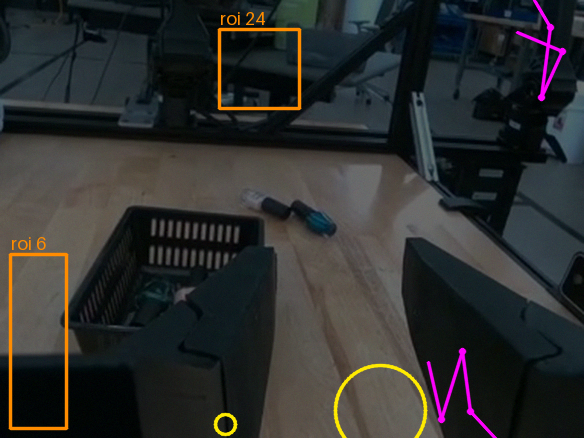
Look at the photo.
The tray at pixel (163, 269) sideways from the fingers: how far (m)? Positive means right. -0.124
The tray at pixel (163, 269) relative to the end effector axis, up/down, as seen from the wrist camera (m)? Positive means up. -0.174
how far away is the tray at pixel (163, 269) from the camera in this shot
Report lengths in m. 0.431
